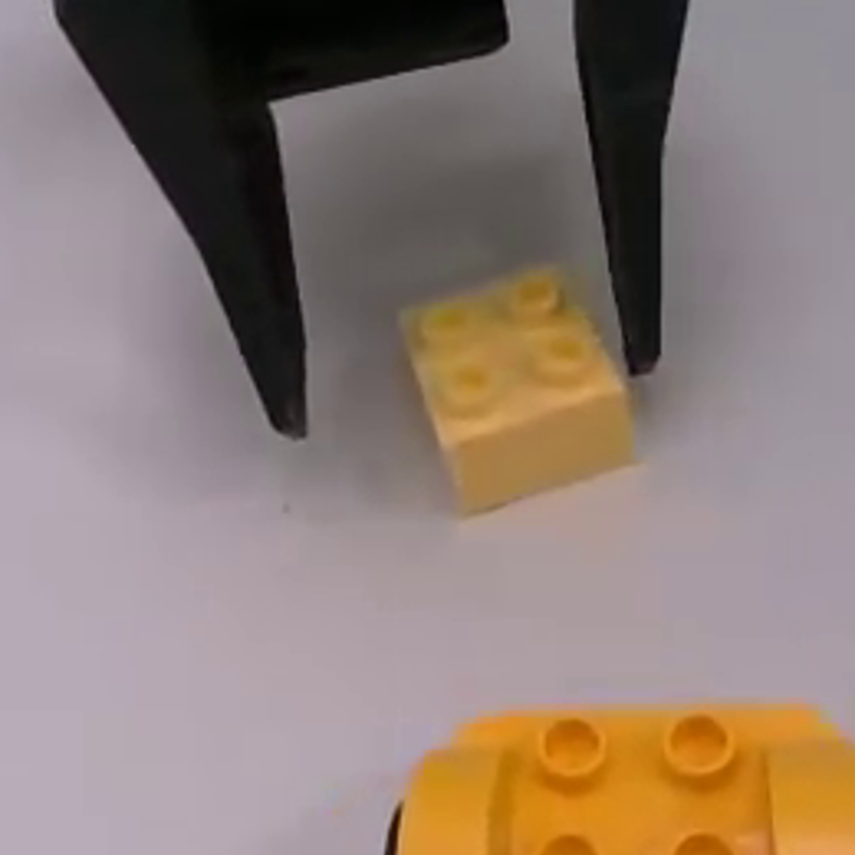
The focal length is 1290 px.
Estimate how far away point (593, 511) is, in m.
0.222
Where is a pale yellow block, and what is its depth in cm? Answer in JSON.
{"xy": [517, 376], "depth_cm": 21.9}
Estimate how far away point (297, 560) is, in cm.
22.8
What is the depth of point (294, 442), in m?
0.248
